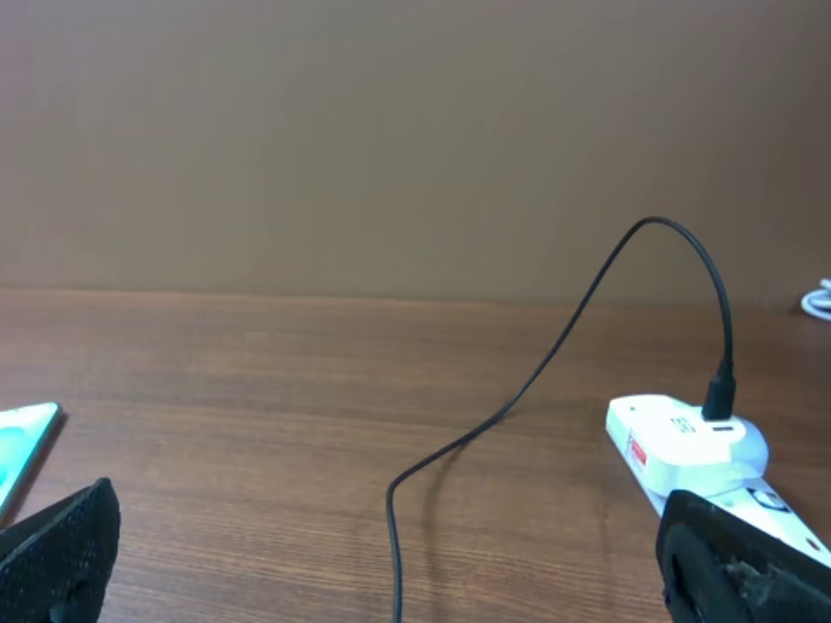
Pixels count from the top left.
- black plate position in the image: Not visible
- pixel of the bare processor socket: No bare processor socket visible
